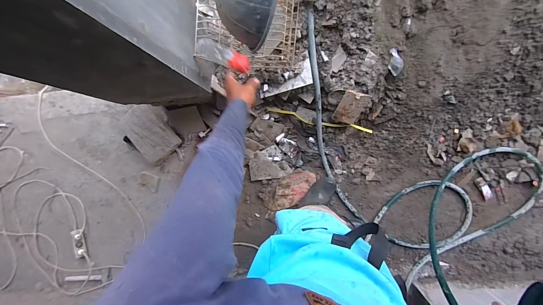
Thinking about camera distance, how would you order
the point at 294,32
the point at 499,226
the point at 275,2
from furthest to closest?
1. the point at 499,226
2. the point at 294,32
3. the point at 275,2

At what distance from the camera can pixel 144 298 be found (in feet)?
0.609

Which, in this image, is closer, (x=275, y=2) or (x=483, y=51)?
(x=275, y=2)

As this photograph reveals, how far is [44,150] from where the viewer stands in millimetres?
1648

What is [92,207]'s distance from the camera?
159.8 centimetres

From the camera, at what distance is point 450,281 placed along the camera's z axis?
1.275 meters

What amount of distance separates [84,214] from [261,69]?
4.497 feet

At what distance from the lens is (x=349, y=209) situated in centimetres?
139.0

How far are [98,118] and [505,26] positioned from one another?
2014 millimetres

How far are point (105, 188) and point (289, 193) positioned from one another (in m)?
1.096

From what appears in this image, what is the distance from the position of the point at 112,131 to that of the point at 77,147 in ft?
0.867

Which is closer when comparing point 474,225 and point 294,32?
point 294,32

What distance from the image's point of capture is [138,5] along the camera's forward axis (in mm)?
685

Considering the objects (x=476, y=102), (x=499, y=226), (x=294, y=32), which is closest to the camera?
(x=294, y=32)

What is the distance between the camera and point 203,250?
0.853 feet

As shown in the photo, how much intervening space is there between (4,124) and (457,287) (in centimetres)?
263.1

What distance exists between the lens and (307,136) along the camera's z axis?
4.317 ft

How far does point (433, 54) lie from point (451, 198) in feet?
2.363

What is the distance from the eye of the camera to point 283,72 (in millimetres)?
1083

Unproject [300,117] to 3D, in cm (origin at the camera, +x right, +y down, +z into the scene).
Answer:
(13.6, -16.2, 126.3)

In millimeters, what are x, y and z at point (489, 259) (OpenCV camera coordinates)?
(1050, 514, 1307)

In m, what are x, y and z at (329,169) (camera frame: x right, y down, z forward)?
(0.293, 0.086, 1.378)

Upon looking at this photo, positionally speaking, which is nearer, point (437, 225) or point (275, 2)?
point (275, 2)
